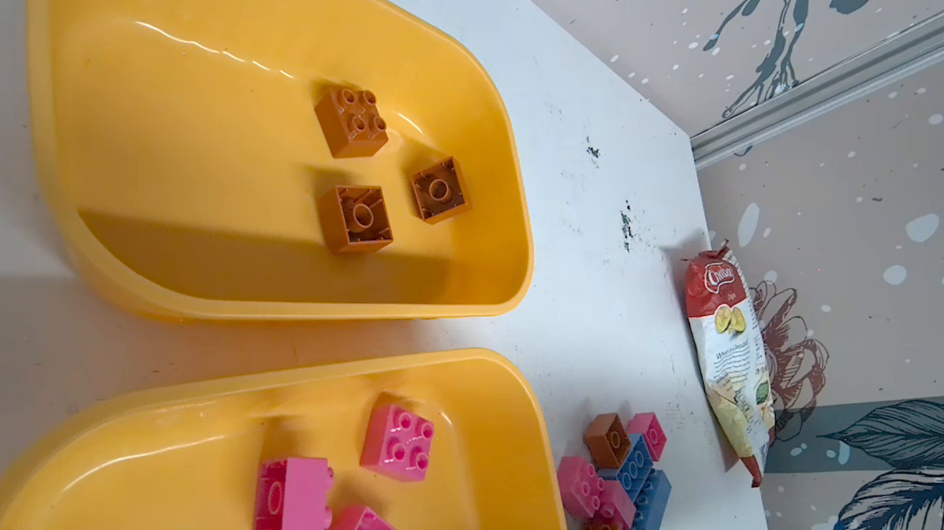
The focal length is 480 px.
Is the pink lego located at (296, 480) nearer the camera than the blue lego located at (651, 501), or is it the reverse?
the pink lego
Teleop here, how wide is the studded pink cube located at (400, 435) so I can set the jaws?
about 3.7 centimetres
